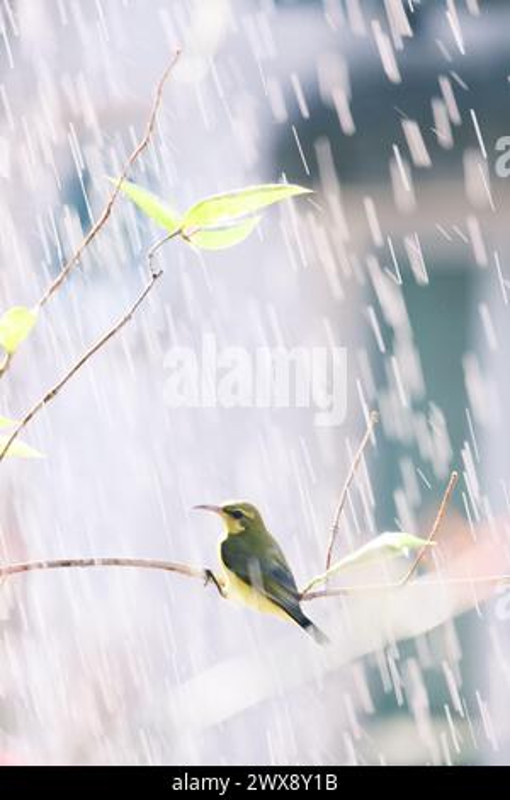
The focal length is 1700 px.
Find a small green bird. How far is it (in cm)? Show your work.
Location: (259, 565)
Endpoints: (220, 506), (318, 642)
Apparent size = √((318 - 220)² + (642 - 506)²) = 168 px
Physical size ≈ 10.0 cm
Depth = focal length × physical size / apparent size = 1700 × 10.0 / 168 = 101.2 cm
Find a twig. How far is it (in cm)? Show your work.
Location: (116, 186)
Endpoints: (41, 305), (177, 50)
Apparent size = √((177 - 41)² + (305 - 50)²) = 289 px
Physical size ≈ 13.3 cm
Depth = focal length × physical size / apparent size = 1700 × 13.3 / 289 = 78.2 cm
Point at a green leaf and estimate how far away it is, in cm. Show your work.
Location: (237, 203)
Endpoints: (182, 222), (310, 189)
Apparent size = √((310 - 182)² + (222 - 189)²) = 132 px
Physical size ≈ 5.9 cm
Depth = focal length × physical size / apparent size = 1700 × 5.9 / 132 = 76.0 cm
